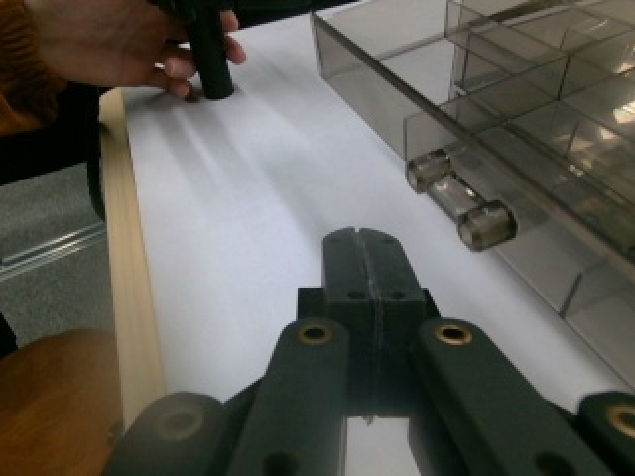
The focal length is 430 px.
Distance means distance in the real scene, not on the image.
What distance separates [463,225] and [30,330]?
1.25 metres

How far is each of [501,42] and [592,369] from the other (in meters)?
0.14

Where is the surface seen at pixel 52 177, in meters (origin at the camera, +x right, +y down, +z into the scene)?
(-0.946, -0.216, 1.529)

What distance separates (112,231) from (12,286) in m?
1.17

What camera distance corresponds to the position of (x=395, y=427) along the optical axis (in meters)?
0.15

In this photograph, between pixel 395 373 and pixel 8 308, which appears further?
pixel 8 308

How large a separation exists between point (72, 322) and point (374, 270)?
1185 millimetres

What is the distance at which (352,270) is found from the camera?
0.09m

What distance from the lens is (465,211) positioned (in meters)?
0.11

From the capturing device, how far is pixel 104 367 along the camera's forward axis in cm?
33.7

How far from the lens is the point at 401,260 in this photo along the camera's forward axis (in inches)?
3.63

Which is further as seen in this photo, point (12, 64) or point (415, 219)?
point (12, 64)

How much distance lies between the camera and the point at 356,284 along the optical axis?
0.08 meters

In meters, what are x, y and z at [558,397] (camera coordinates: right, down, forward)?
(0.088, 0.058, 0.155)

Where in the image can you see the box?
[596, 129]

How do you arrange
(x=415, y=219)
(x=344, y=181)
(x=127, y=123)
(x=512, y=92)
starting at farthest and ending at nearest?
(x=127, y=123) → (x=344, y=181) → (x=415, y=219) → (x=512, y=92)

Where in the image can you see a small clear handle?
(459,205)

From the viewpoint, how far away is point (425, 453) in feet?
0.23

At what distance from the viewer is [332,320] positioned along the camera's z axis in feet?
0.26
